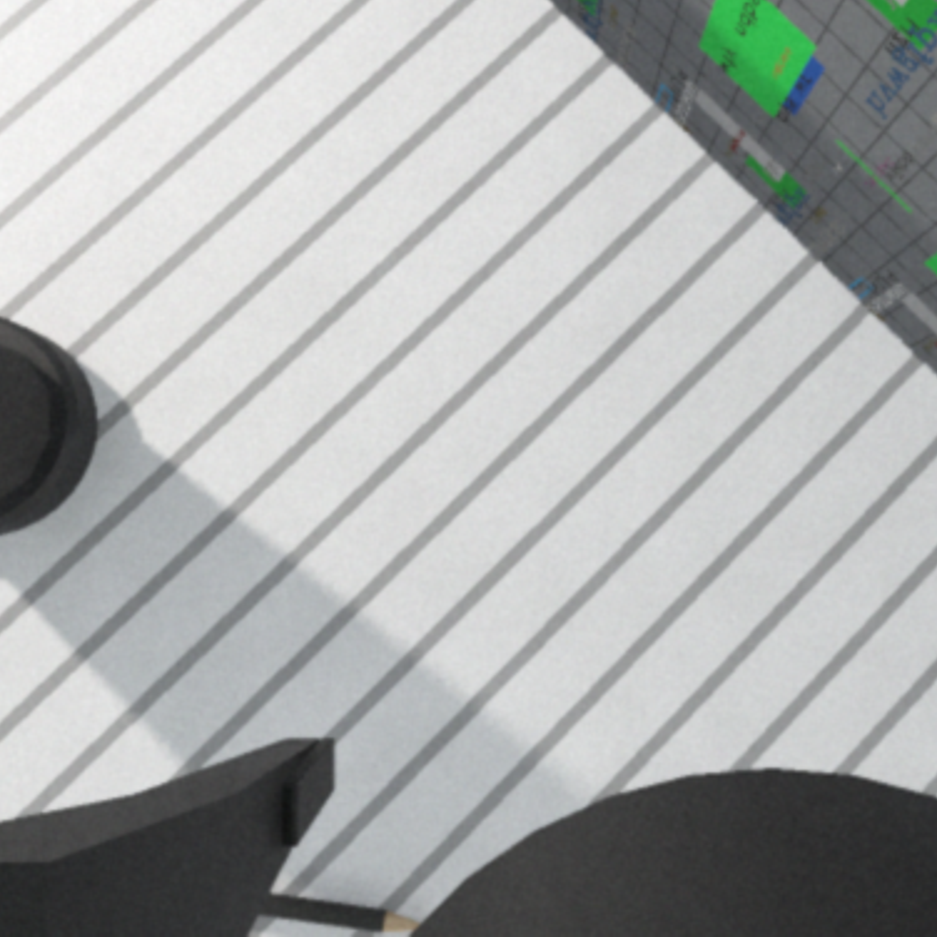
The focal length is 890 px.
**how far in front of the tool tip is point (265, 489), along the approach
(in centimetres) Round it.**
about 23 cm

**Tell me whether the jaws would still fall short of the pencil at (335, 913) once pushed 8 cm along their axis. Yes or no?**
yes

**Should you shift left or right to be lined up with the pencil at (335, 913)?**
left

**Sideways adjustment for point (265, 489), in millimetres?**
136 mm left

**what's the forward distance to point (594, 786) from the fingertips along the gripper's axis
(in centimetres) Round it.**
about 22 cm

